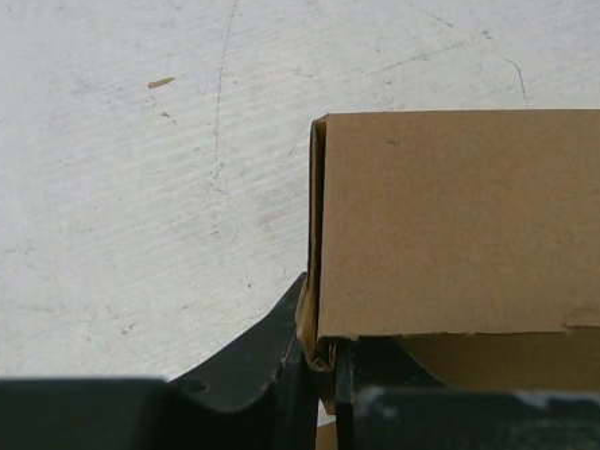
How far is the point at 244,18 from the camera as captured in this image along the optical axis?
247mm

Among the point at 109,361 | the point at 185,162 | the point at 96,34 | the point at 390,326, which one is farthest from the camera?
the point at 96,34

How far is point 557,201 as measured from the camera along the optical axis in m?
0.09

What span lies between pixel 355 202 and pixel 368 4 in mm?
171

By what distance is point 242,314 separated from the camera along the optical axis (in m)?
0.20

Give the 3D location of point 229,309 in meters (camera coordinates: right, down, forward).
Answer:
(-0.026, 0.032, 0.206)

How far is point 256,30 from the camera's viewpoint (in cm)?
24.4

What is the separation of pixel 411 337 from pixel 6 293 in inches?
7.35

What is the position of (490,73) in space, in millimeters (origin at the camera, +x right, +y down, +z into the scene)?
(81, -65, 220)

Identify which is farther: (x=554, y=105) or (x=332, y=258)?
(x=554, y=105)

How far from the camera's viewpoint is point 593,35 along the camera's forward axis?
0.22 m

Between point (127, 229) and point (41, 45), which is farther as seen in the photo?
point (41, 45)

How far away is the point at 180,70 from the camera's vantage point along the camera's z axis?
0.24 m

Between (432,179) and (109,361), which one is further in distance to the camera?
(109,361)

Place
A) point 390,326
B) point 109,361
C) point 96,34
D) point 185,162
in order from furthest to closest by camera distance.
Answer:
point 96,34
point 185,162
point 109,361
point 390,326

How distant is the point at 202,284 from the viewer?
0.21m

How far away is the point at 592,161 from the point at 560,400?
3.15 inches

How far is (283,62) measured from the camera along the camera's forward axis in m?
0.24

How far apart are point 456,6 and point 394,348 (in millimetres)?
194

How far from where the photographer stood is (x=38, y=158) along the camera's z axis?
24.0 cm

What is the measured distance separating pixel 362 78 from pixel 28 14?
0.17 meters

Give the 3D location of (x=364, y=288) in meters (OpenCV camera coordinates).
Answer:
(0.011, 0.011, 0.093)
